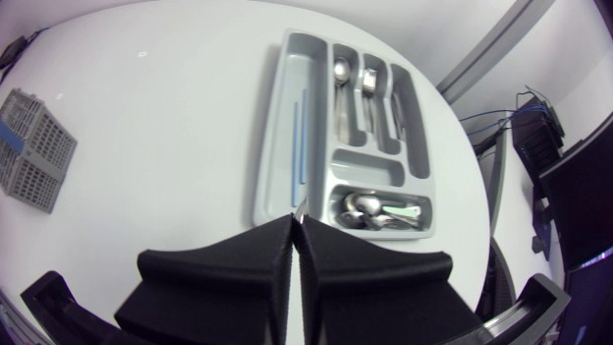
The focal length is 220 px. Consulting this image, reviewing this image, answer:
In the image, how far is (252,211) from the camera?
0.287 metres

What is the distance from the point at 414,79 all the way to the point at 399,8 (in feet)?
1.034

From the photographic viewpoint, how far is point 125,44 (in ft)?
1.031

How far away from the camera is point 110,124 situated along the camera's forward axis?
0.850ft

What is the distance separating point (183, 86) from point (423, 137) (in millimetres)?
438

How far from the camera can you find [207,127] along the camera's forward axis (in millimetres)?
310

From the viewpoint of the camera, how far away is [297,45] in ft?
1.274

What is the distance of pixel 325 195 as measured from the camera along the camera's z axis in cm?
28.3

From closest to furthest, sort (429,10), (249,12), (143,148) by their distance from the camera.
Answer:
1. (143,148)
2. (249,12)
3. (429,10)

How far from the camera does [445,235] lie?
1.187 ft

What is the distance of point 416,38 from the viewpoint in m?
0.605

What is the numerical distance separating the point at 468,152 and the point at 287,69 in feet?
1.615

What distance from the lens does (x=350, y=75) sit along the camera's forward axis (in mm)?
407

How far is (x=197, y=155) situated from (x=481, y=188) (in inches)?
24.91

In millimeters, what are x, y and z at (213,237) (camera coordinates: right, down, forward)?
(-118, 84, 260)

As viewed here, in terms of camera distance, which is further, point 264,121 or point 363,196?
point 264,121

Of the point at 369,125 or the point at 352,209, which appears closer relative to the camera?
the point at 352,209

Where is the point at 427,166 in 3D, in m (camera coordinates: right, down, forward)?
(0.211, -0.008, 0.348)

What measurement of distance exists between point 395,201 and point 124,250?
411 mm

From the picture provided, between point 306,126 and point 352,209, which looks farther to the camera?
point 306,126

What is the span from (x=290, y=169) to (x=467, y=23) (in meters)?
0.779

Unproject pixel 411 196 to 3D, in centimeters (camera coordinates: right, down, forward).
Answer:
(16.6, 3.9, 32.6)

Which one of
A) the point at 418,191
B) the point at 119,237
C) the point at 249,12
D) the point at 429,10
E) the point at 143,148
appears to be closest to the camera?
the point at 119,237
